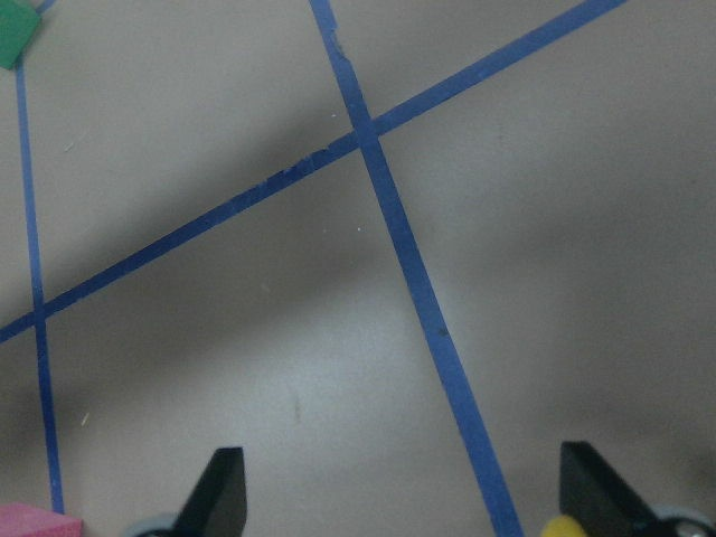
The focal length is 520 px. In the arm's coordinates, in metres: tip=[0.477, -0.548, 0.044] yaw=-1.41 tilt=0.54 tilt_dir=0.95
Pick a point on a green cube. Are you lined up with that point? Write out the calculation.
Green cube: pixel (18, 17)
Spot straight below the gripper: (441, 446)
Error right in the picture: about -0.294 m
Error up in the picture: about 0.298 m
Picture right, in the arm's axes = (cos(yaw), sin(yaw)) = (cos(-1.41), sin(-1.41)) = (0.160, -0.987)
Picture up, in the arm's axes = (-sin(yaw), cos(yaw)) = (0.987, 0.160)
Move = error right * picture right + error up * picture up = -0.294 * (0.160, -0.987) + 0.298 * (0.987, 0.160) = (0.247, 0.338) m
Target = tip + move = (0.477, -0.548) + (0.247, 0.338) = (0.724, -0.210) m
Distance to move = sqrt(0.247^2 + 0.338^2) = 0.419 m
Lined up (within 0.02 m)? 0.419 >= 0.02, so no
